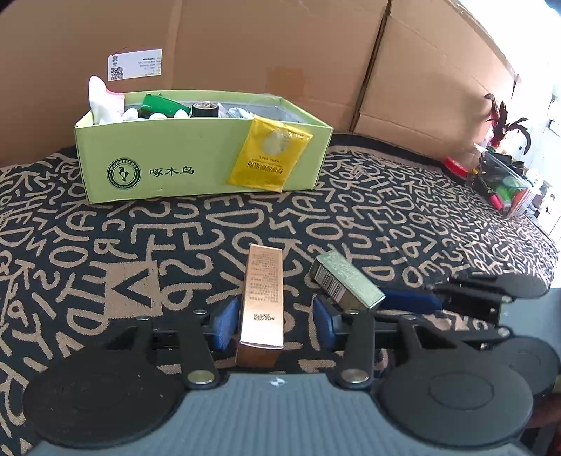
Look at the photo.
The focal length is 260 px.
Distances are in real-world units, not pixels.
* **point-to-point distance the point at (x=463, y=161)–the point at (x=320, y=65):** 60.0 centimeters
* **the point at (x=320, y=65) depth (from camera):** 36.5 centimeters
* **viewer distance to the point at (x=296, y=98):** 39.8 centimeters
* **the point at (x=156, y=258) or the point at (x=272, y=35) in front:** the point at (x=156, y=258)
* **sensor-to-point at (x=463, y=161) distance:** 65.4 centimeters
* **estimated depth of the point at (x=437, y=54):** 38.2 centimeters
